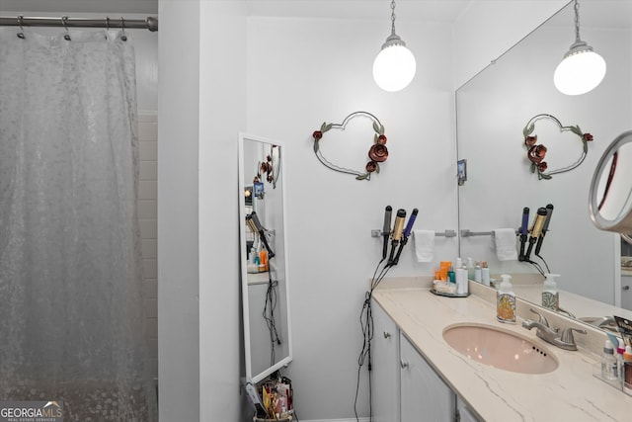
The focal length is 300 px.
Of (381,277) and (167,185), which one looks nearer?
(167,185)

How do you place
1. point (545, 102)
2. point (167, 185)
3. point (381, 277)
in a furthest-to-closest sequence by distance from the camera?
point (381, 277) → point (545, 102) → point (167, 185)

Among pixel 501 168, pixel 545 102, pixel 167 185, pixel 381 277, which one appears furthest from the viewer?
pixel 381 277

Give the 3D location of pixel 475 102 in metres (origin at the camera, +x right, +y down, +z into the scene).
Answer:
(0.95, -0.65, 1.79)

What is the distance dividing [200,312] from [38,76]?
1.19 metres

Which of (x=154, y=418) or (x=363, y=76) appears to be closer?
(x=154, y=418)

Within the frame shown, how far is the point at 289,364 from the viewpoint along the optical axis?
1871mm

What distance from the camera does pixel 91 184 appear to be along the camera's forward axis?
4.10ft

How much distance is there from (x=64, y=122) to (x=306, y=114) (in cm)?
122

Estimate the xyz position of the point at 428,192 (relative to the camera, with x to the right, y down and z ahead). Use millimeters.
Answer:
(738, -123, 1967)

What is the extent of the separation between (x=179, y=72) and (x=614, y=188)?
4.57 feet

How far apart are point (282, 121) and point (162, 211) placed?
3.47 ft

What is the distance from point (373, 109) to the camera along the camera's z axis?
1933 mm

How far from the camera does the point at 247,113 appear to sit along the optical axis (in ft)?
6.18

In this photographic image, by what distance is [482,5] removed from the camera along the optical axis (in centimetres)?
170

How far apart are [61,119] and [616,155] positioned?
1.95m

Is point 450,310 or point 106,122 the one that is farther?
point 450,310

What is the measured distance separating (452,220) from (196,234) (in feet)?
5.30

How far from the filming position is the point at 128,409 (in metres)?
1.22

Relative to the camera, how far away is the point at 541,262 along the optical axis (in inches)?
52.6

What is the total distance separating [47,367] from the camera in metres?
1.22

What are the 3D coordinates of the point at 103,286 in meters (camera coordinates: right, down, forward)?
(-0.89, 0.31, 1.25)

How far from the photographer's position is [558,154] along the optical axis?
124cm
